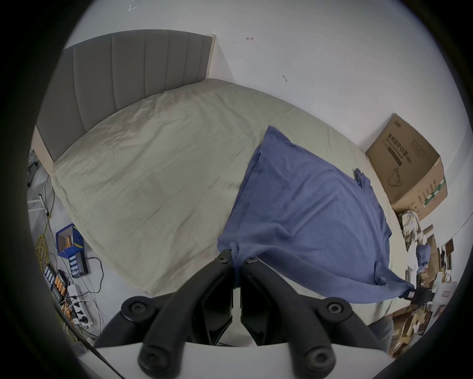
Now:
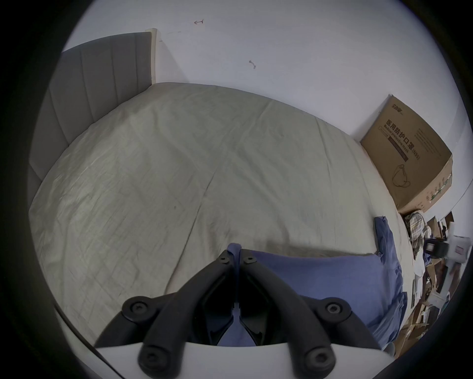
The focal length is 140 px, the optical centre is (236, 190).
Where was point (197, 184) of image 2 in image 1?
[251, 129]
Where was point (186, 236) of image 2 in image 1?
[246, 143]
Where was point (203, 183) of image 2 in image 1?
[254, 130]
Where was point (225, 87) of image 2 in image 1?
[262, 92]
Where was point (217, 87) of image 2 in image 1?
[257, 91]
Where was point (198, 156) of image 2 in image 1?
[251, 120]
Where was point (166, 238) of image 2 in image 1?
[236, 142]
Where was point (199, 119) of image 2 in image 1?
[249, 106]
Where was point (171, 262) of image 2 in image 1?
[238, 150]
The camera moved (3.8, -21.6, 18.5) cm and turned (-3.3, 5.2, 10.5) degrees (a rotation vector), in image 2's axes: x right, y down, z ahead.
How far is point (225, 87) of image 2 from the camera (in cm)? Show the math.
Match in image 1: (262, 92)
Lens distortion: too large to triangulate
Depth by eye ≈ 62.9 cm
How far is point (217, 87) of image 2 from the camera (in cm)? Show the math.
Match in image 1: (257, 91)
Lens distortion: too large to triangulate
Depth by eye ≈ 60.8 cm
